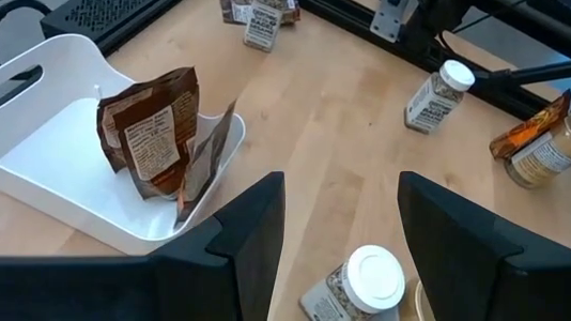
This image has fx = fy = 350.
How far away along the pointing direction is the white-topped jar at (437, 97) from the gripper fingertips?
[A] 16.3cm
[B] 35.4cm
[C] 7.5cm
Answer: [B]
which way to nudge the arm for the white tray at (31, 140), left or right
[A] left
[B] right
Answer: [A]
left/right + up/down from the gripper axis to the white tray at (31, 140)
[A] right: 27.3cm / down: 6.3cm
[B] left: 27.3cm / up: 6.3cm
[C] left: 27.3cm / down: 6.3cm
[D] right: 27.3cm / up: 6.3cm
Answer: [C]
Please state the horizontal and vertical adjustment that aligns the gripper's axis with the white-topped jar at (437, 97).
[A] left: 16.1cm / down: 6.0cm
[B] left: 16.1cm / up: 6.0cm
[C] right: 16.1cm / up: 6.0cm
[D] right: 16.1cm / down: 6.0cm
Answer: [D]
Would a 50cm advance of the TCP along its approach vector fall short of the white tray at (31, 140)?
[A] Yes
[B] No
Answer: [B]
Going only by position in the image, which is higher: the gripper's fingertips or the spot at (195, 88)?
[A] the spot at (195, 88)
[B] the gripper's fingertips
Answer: [A]
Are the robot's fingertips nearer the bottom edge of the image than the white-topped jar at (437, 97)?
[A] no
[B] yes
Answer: [B]
